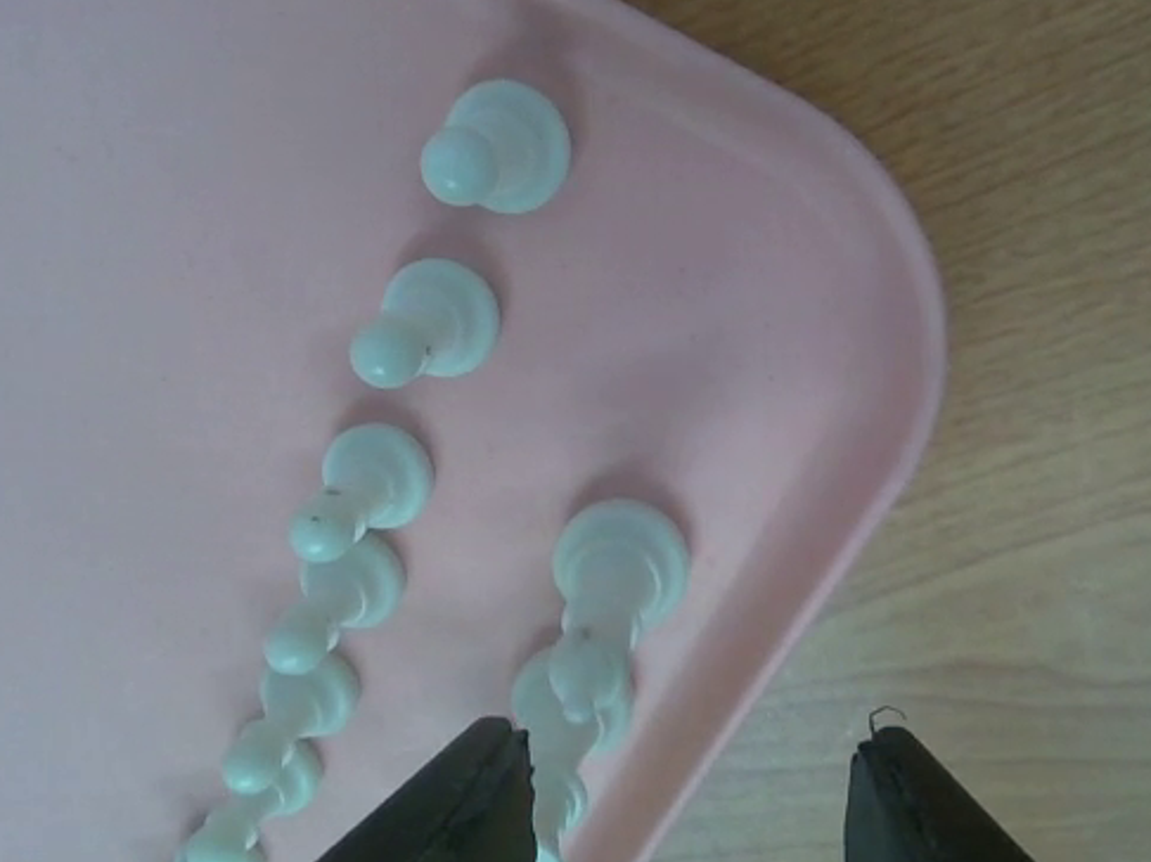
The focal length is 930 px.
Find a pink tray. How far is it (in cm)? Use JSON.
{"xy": [195, 79], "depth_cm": 12.0}
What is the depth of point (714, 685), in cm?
14.1
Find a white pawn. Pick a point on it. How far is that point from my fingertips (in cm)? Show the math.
Where the fingertips would meet: pixel (698, 775), depth ≈ 9.5 cm
White pawn: pixel (500, 152), depth ≈ 10.6 cm
Ahead = object depth − fingertip depth = 10.6 − 9.5 = 1.1 cm
Right of the fingertips ≈ -2.3 cm
Down from the fingertips ≈ -6.8 cm
Straight-line distance = √(ahead² + right² + down²) = √(1.1² + (-2.3)² + (-6.8)²) = 7.3 cm
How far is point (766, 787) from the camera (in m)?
0.16
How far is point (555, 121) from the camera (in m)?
0.11
